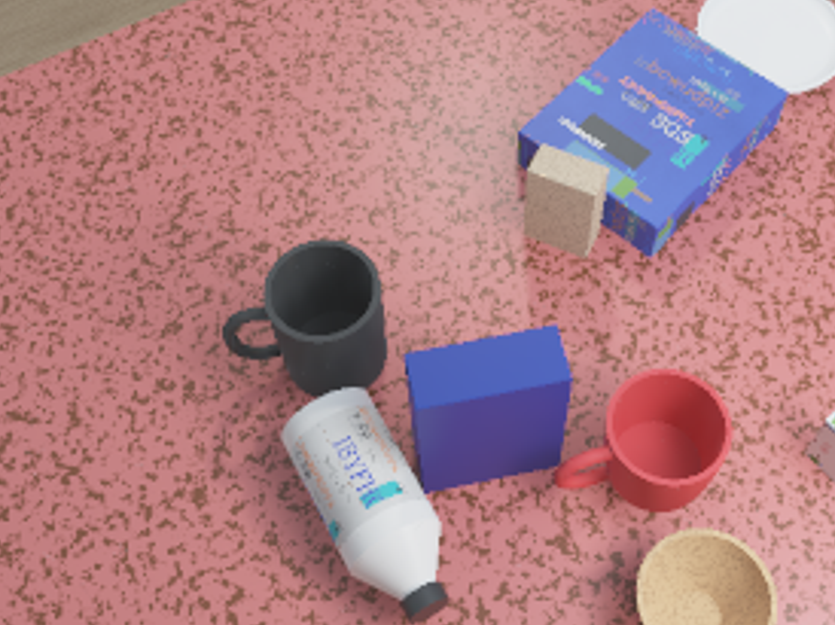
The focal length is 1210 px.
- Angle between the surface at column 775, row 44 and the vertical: 90 deg
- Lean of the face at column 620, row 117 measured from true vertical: 90 deg
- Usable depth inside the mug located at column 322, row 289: 0.093 metres
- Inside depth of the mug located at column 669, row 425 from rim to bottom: 0.067 metres
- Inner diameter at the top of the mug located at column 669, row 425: 0.075 metres
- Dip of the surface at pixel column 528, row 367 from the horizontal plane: 0 deg
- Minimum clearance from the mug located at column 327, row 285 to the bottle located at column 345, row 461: 0.017 metres
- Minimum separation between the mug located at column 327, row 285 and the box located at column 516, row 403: 0.053 metres
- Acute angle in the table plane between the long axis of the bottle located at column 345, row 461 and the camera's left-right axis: 62 deg
